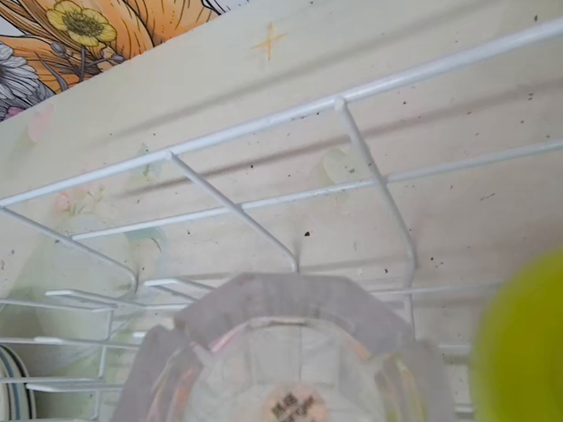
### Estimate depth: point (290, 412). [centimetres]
7.6

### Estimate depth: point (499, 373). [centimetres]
13.4

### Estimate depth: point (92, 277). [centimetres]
36.4

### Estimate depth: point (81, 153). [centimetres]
43.3

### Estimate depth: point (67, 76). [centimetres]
50.9

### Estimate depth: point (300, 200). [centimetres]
27.6

